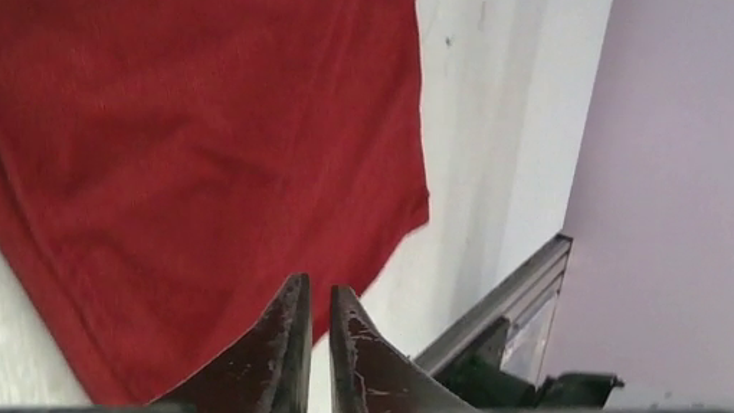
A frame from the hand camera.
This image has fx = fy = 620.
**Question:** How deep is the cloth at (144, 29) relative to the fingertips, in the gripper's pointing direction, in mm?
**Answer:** 100 millimeters

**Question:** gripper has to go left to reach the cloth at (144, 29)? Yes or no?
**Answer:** yes

